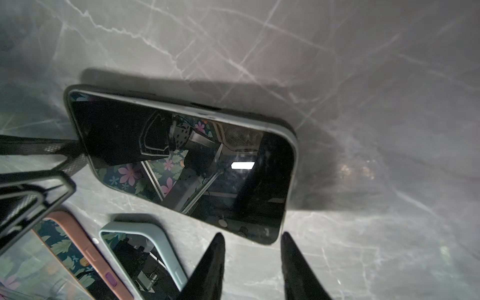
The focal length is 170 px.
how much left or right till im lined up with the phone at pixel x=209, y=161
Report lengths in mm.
24 millimetres to the left

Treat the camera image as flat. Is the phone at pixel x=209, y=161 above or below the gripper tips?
above

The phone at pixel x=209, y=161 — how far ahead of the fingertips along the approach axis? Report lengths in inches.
1.0 inches

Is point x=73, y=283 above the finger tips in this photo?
no

